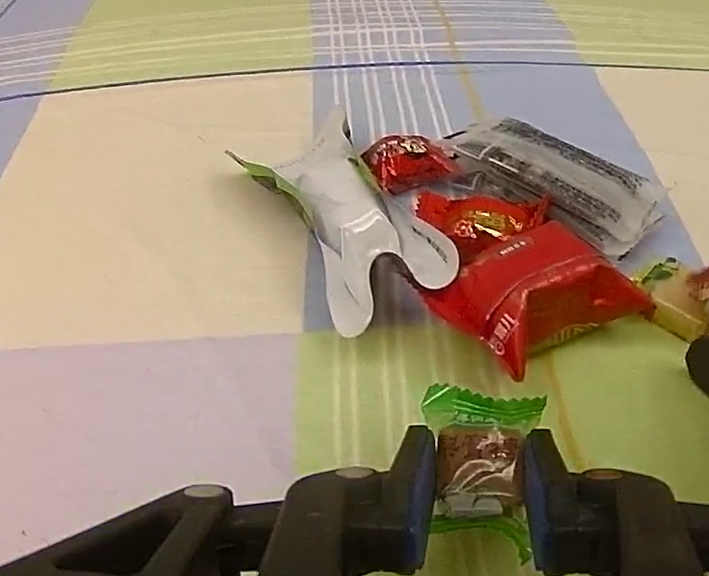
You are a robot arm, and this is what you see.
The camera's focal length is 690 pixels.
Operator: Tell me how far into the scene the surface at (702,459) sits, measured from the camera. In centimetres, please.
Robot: 18.2 centimetres
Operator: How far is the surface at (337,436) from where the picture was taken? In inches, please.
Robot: 7.7 inches
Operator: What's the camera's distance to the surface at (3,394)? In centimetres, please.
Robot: 20.9 centimetres
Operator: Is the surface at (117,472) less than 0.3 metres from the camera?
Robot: Yes
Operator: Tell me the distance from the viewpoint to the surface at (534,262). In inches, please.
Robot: 7.8 inches
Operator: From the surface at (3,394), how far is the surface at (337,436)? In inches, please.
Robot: 4.5 inches
